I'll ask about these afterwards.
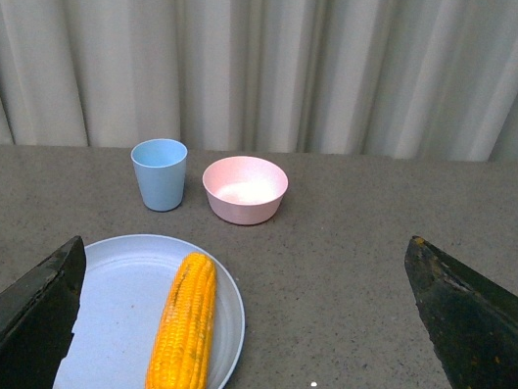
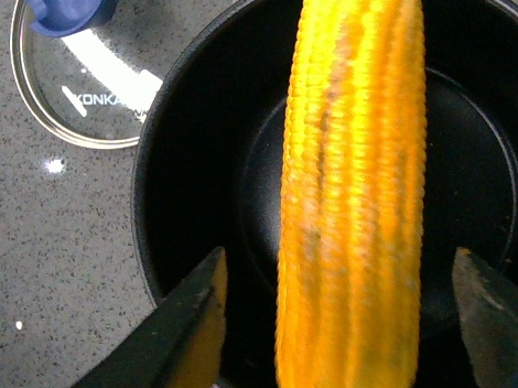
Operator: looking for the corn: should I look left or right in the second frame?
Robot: Right.
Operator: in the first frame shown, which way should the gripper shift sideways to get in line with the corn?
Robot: Left.
